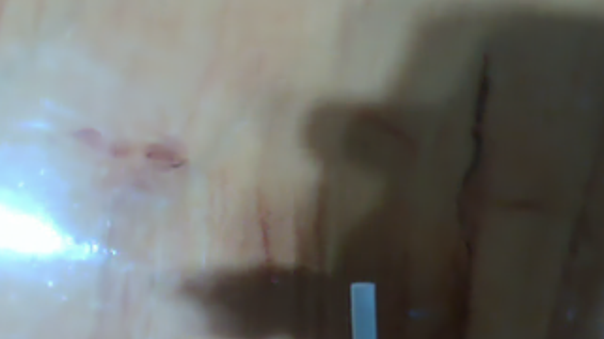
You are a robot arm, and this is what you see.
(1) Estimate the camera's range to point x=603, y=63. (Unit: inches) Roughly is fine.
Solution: 16 in
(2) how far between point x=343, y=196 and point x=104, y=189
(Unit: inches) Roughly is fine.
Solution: 4 in
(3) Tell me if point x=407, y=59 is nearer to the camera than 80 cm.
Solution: yes
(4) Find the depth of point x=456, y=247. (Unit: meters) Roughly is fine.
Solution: 0.40 m
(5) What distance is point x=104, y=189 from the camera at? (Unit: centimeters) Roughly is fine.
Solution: 37 cm
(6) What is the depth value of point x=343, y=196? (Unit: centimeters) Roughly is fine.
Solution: 39 cm
